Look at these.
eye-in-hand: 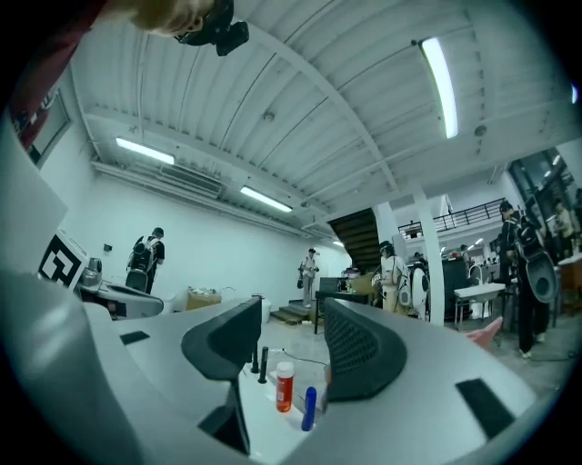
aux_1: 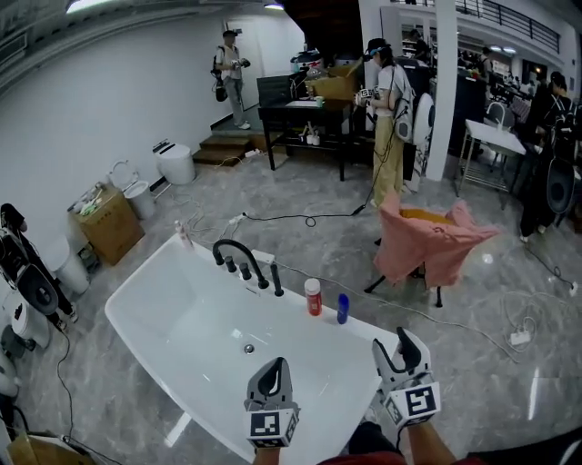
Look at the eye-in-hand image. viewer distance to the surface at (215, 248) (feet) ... 9.7
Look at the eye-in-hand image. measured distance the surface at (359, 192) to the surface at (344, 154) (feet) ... 3.7
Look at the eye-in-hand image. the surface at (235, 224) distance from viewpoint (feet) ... 11.2
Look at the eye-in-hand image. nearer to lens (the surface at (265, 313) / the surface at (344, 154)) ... surface at (344, 154)
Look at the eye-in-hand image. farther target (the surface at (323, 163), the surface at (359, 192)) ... surface at (359, 192)
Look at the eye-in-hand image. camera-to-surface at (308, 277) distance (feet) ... 12.1
